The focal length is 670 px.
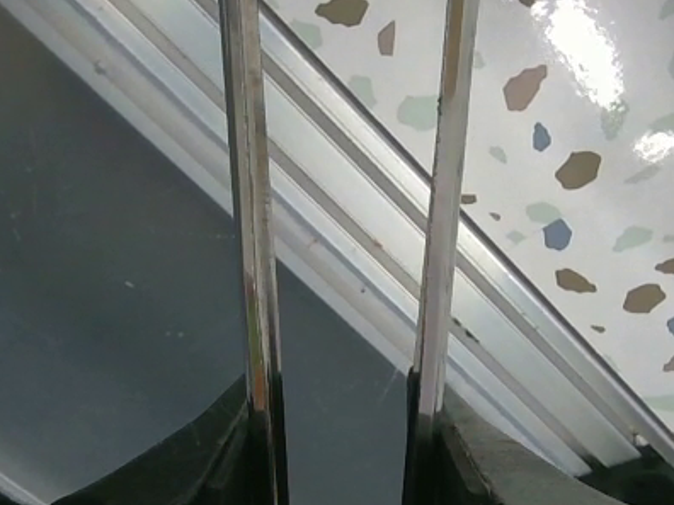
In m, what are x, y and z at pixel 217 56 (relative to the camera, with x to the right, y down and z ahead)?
(-0.050, -0.081, 0.284)

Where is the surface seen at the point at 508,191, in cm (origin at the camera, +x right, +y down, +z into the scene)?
(7.2, -2.6, 28.2)

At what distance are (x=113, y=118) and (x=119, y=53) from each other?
3.3 centimetres

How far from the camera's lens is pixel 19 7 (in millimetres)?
298

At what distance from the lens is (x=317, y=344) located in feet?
1.195

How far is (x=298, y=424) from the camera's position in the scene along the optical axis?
16.16 inches

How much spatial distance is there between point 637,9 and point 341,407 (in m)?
0.256

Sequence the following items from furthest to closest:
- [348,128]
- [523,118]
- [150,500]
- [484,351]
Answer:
[484,351] > [348,128] > [523,118] > [150,500]

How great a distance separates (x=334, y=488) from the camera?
1.441ft

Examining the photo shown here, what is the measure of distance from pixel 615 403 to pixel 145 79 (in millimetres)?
274

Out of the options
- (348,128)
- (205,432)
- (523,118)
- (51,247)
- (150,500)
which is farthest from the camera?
(51,247)

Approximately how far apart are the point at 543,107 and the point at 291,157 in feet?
0.359

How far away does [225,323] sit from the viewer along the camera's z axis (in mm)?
376

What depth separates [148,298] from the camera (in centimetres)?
38.3

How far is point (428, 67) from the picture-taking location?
26.1 cm

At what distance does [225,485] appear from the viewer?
80 millimetres

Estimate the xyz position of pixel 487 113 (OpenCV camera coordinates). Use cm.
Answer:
(5.9, -5.4, 26.5)

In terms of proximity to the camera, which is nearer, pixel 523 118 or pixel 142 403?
pixel 523 118

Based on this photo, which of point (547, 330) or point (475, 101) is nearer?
point (475, 101)

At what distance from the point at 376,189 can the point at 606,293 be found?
0.370 feet

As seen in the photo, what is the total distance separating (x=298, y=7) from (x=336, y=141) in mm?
56

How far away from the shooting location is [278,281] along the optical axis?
345mm

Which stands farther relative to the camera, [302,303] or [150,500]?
[302,303]
